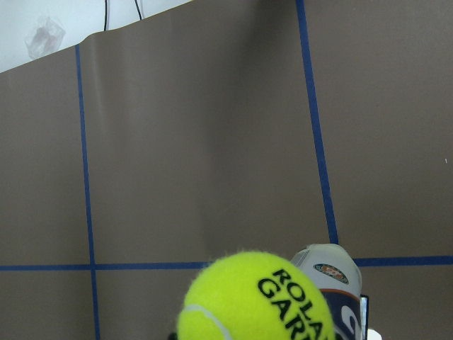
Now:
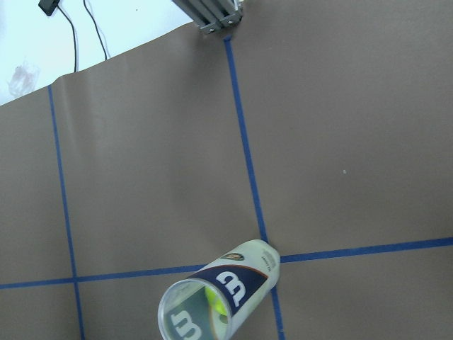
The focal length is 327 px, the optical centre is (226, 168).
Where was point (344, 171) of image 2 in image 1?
[445, 160]
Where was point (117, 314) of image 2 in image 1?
[140, 311]
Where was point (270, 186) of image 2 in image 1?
[344, 174]
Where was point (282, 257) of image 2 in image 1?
[356, 260]
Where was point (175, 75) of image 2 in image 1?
[231, 36]
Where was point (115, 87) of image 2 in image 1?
[156, 48]
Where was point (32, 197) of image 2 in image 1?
[49, 171]
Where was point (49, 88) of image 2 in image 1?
[77, 47]
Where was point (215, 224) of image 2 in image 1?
[269, 214]
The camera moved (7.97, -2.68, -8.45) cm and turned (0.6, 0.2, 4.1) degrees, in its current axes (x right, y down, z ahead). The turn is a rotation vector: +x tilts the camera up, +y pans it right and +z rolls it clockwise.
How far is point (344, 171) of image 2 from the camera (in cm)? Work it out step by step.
Match in image 1: (445, 160)
Lens distortion: small
Corrected for the turn = (445, 160) rotated by (-0.6, -0.2, -4.1) degrees = (442, 148)
Disparity in x = 442 - 344 = 98 px
Pixels from centre = 442 - 226 = 216 px
Depth = (focal length * move right - pixels from centre * move ahead) / disparity = (327 * 7.97 - 216 * (-8.45)) / 98 = (2606.19 - (-1825.2)) / 98 = 4431.39 / 98 = 45.2 cm
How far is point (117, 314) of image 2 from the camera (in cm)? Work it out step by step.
Match in image 1: (140, 311)
Lens distortion: small
Corrected for the turn = (140, 311) rotated by (-0.6, -0.2, -4.1) degrees = (149, 321)
Disparity in x = 149 - 117 = 32 px
Pixels from centre = 149 - 226 = -77 px
Depth = (focal length * move right - pixels from centre * move ahead) / disparity = (327 * 7.97 - (-77) * (-8.45)) / 32 = (2606.19 - 650.65) / 32 = 1955.54 / 32 = 61.1 cm
